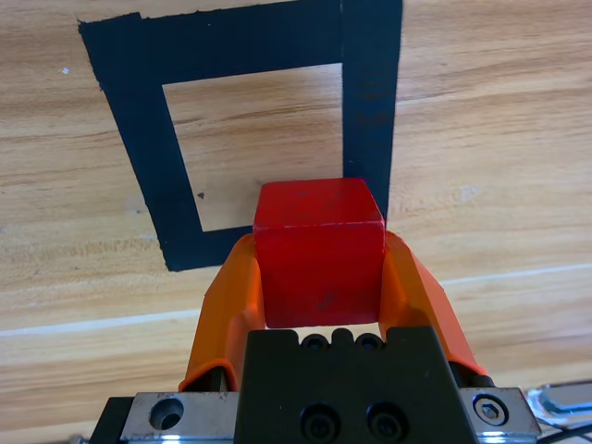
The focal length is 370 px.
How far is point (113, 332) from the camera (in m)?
0.191
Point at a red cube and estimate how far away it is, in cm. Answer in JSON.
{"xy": [317, 228], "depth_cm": 10.8}
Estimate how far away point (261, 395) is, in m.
0.066
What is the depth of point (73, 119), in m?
0.128
